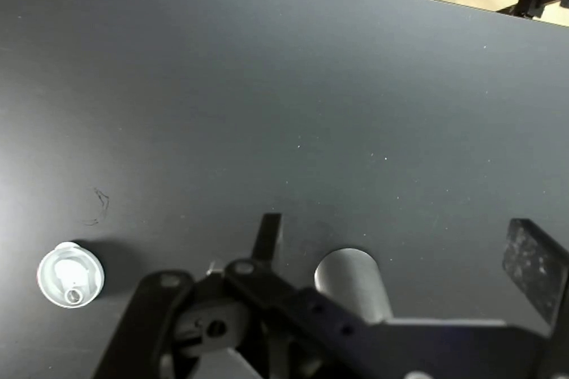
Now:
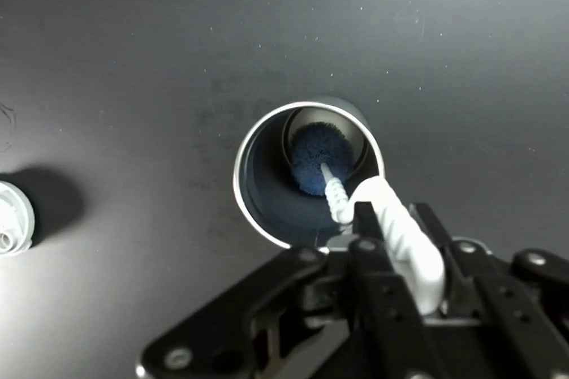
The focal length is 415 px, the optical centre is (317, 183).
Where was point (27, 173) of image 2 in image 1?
[104, 245]
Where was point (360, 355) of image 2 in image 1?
on the gripper
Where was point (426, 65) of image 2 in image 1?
[430, 245]
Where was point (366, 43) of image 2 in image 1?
[394, 221]
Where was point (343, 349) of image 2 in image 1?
on the gripper
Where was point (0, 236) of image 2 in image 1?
[71, 291]
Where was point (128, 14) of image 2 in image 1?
[226, 155]
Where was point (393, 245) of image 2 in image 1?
moved
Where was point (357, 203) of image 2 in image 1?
moved
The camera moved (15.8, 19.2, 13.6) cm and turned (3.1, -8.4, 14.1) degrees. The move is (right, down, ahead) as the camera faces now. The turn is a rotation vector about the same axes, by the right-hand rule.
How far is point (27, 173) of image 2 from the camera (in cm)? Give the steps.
Match in image 1: (104, 245)
Lens distortion: small
With the camera's turn undone = (104, 245) rotated by (-3.1, 8.4, -14.1) degrees = (196, 304)
Parallax in x = 196 - 27 = 169 px
Pixels from centre = 196 - 317 = -121 px
Depth = (focal length * move right - pixels from centre * move ahead) / parallax = (415 * 15.8 - (-121) * 13.6) / 169 = (6557 - (-1645.6)) / 169 = 8202.6 / 169 = 48.5 cm
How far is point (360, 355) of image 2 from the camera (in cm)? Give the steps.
Match in image 1: it moves with the camera, so can't triangulate
Depth by eye ≈ 8.6 cm
